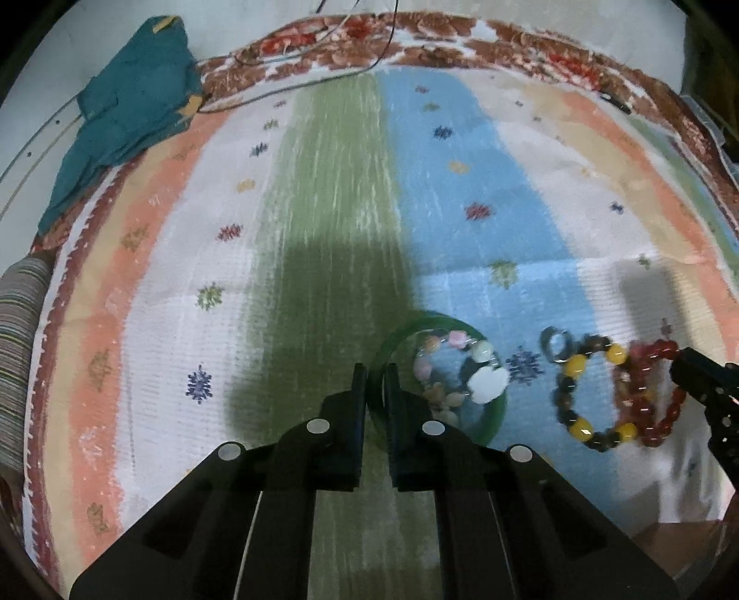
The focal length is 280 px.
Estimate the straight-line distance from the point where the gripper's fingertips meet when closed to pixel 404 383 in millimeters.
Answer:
19

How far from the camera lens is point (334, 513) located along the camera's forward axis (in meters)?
0.11

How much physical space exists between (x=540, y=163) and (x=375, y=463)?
0.902 ft

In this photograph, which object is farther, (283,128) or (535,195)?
(283,128)

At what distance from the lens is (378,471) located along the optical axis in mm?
118

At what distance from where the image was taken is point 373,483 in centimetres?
11.5

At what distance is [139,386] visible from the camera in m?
0.14

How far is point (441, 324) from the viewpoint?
144 mm

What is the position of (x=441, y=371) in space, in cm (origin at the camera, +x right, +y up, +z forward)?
(3.4, -3.5, 14.0)

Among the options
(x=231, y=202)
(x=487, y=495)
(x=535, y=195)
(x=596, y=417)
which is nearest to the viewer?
(x=487, y=495)

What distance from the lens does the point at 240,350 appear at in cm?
14.9

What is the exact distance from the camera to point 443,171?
20.9 cm

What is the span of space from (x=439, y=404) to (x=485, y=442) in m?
0.03

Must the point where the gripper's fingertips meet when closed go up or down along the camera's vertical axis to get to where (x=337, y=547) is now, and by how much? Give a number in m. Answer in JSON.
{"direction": "down", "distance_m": 0.082}

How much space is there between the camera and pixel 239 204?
0.21 meters

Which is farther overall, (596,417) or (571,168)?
(571,168)

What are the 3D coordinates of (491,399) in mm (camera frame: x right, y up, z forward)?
(58, -47, 128)

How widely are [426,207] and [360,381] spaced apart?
0.14 meters

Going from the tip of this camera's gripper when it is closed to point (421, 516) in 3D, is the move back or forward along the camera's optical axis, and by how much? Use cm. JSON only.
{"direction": "back", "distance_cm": 2.5}

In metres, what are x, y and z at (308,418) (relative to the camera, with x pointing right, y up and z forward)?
(-0.033, -0.057, 0.132)

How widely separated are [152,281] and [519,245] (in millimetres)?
278

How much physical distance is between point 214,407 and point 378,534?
109mm

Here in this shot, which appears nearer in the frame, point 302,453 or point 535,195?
point 302,453

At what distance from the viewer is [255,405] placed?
13.5 cm

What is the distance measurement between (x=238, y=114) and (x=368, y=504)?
1.510ft

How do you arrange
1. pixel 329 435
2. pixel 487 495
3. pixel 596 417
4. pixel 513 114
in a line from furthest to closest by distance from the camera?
pixel 513 114 > pixel 596 417 > pixel 329 435 > pixel 487 495

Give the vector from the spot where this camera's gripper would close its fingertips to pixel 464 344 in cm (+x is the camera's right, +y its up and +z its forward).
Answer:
(4.7, 1.4, 1.2)
